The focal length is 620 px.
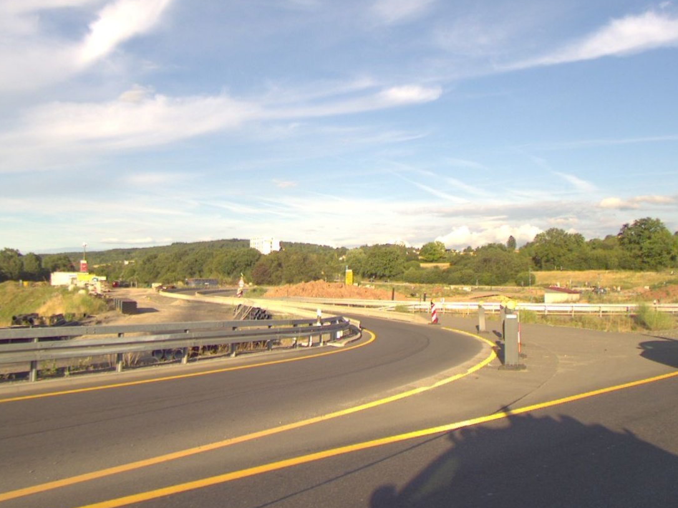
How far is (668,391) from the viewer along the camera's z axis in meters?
10.7

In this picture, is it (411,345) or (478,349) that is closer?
(478,349)

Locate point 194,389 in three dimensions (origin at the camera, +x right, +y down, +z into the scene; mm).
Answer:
(-2372, 2139, 9860)

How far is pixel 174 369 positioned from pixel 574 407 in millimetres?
7294

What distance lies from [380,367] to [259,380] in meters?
3.51

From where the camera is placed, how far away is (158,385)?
1014 centimetres

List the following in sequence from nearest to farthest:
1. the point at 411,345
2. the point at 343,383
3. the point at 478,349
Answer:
1. the point at 343,383
2. the point at 478,349
3. the point at 411,345

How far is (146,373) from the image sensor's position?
1151cm

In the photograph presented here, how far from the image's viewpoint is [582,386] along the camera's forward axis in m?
11.2

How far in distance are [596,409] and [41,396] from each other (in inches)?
311

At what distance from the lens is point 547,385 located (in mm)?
11246

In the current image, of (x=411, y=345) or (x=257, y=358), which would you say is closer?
(x=257, y=358)

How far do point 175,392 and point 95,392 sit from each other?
4.18 feet

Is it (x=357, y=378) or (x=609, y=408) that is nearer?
(x=609, y=408)

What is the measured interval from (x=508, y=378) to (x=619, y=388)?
191cm

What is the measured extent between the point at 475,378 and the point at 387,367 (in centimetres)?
235

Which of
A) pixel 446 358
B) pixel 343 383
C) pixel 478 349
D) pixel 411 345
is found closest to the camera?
pixel 343 383

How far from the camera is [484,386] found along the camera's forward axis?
10884 mm

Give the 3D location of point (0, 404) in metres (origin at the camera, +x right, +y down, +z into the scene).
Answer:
(-4.69, 2.01, 7.99)

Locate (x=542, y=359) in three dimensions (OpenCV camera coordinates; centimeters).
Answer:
(498, 253, 1600)

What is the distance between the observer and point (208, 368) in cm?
1289

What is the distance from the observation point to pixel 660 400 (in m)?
9.79

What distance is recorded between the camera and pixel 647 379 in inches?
483
